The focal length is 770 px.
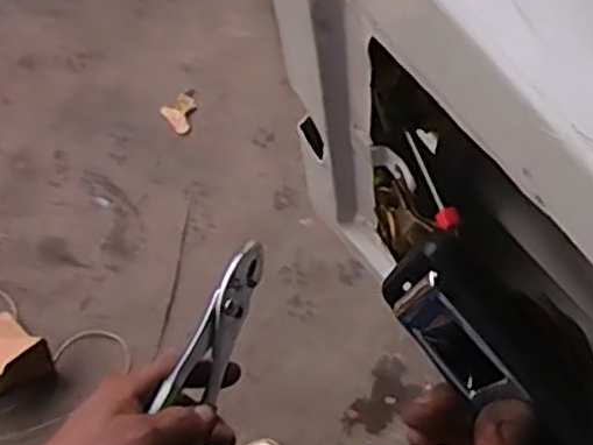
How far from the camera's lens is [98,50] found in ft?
5.773

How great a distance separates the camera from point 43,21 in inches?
69.82

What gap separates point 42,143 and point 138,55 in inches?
10.91

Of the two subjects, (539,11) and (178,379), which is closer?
(539,11)

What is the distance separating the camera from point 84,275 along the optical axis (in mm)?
1611

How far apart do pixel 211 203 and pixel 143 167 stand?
17.8 centimetres

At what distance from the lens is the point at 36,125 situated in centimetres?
169.7

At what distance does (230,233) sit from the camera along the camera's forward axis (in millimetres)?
1542

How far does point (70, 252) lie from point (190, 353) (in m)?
1.194

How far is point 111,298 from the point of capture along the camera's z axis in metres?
1.586

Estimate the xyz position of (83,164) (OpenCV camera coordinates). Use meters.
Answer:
(-0.434, -0.115, 1.659)

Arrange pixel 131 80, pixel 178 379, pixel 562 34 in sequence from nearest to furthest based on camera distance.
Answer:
pixel 562 34
pixel 178 379
pixel 131 80

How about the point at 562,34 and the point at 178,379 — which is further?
the point at 178,379

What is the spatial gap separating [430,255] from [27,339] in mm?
1315

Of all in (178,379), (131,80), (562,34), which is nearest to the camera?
(562,34)

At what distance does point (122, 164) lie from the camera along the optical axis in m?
1.651

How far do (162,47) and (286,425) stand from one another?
0.855 metres

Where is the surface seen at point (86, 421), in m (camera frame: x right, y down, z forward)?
(-0.116, 0.112, 0.437)

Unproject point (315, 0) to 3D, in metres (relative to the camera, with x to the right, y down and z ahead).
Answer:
(0.006, -0.067, 0.239)

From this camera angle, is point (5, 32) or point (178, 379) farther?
point (5, 32)

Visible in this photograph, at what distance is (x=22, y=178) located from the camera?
65.32 inches

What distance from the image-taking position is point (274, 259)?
150.7cm

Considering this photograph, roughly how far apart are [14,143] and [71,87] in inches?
6.57
